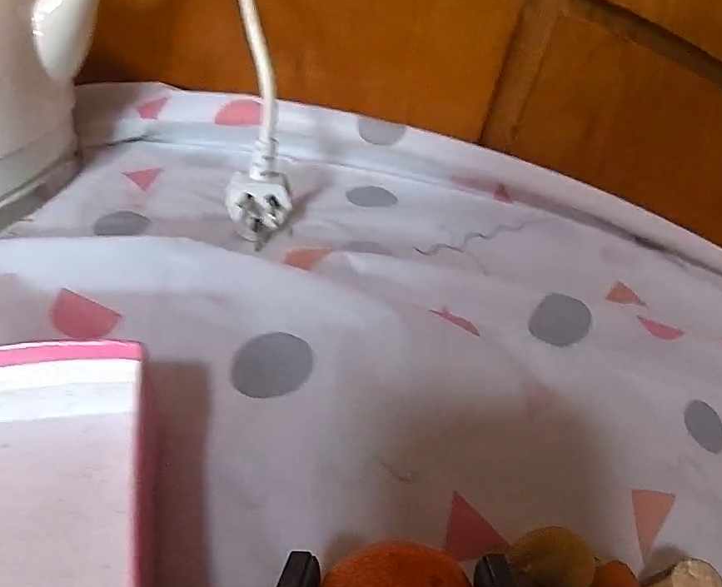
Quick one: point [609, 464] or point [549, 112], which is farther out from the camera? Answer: point [549, 112]
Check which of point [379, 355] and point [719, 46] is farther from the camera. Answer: point [719, 46]
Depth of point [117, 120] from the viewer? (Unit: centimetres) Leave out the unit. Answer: 31.8
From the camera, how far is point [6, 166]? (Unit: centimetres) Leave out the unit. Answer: 23.3
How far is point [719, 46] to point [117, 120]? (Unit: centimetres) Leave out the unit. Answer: 41.3
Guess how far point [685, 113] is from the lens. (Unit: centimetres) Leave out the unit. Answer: 30.4
